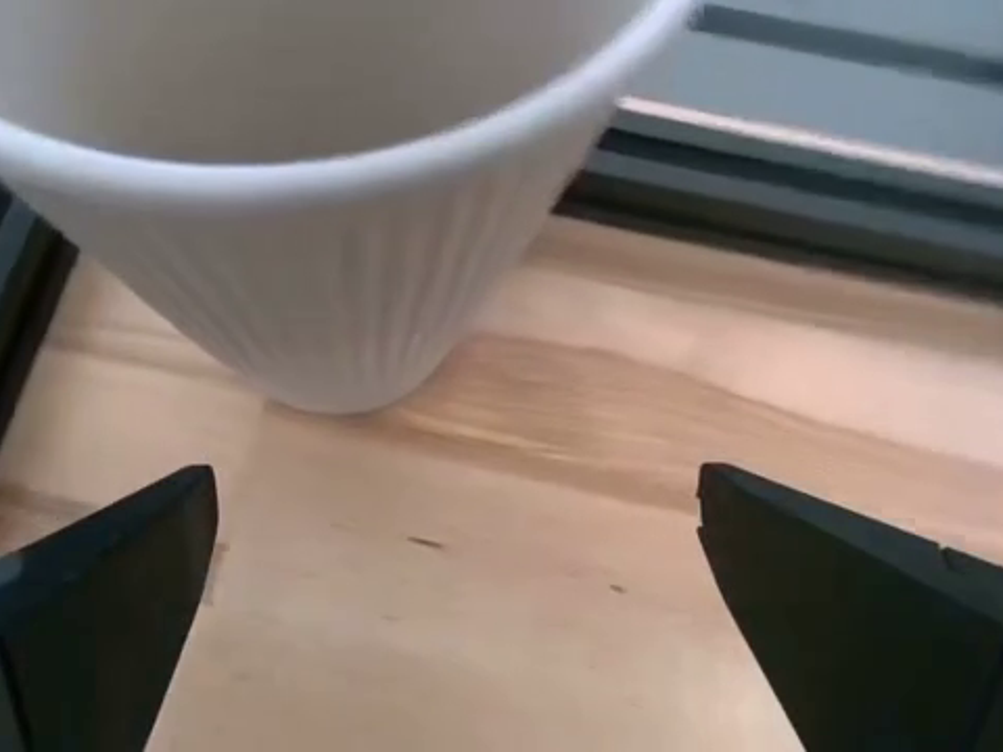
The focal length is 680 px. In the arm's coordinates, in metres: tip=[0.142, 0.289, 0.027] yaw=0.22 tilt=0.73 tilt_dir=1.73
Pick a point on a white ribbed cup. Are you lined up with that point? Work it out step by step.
White ribbed cup: pixel (293, 189)
Going straight down, the gripper lands at: (441, 537)
Offset right in the image ≈ -0.022 m
Offset up in the image ≈ 0.012 m
Image right, in the arm's axes = (cos(yaw), sin(yaw)) = (cos(0.22), sin(0.22)) = (0.976, 0.218)
Image up, in the arm's axes = (-sin(yaw), cos(yaw)) = (-0.218, 0.976)
Move = offset right * image right + offset up * image up = -0.022 * (0.976, 0.218) + 0.012 * (-0.218, 0.976) = (-0.024, 0.007) m
New position = tip + move = (0.142, 0.289) + (-0.024, 0.007) = (0.118, 0.296) m
Length of the move = sqrt((-0.024)^2 + 0.007^2) = 0.025 m
Lined up (within 0.02 m)? 0.025 >= 0.02, so no
